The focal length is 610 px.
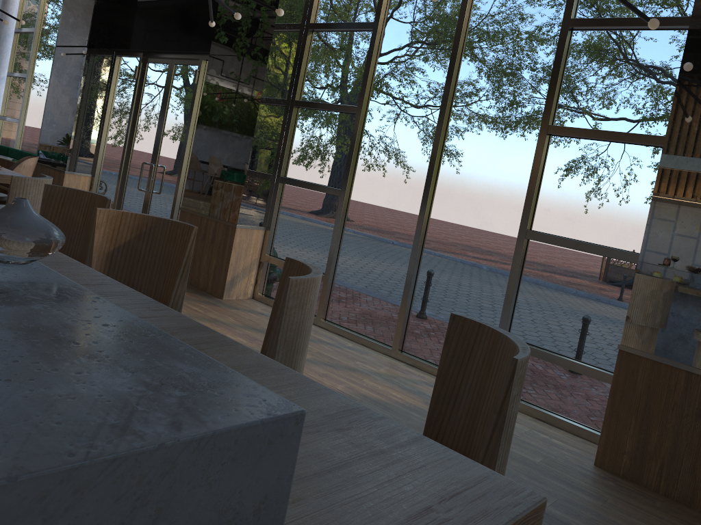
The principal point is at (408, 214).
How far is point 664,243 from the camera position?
12.0 feet

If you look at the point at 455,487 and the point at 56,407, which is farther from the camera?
the point at 455,487

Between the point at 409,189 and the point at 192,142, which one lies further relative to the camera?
the point at 192,142

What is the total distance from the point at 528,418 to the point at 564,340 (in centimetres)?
62

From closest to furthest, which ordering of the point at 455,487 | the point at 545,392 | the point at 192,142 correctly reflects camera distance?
the point at 455,487, the point at 545,392, the point at 192,142

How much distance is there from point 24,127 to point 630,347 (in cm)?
1088

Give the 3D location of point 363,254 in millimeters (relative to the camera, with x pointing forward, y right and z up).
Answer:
(5687, -423, -381)

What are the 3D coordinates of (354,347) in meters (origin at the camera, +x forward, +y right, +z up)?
(5.38, -0.48, -1.18)

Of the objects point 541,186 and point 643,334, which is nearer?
point 643,334

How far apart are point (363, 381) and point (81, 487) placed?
4167 mm

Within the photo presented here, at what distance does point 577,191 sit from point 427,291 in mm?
1546

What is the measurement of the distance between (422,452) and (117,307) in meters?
0.54

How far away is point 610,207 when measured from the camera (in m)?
4.33

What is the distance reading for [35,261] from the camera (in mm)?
1131

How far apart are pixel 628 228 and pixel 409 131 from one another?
215 centimetres

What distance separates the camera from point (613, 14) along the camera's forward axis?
444 cm

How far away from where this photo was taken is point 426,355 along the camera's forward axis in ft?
16.9

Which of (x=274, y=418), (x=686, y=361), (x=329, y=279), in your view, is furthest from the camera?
(x=329, y=279)

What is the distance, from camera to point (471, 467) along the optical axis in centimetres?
97

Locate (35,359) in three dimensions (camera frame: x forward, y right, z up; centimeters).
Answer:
(68, -41, -16)

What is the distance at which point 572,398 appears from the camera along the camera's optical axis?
4.37 meters

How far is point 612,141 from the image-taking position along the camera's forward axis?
434 cm

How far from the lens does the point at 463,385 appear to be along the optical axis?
5.96ft
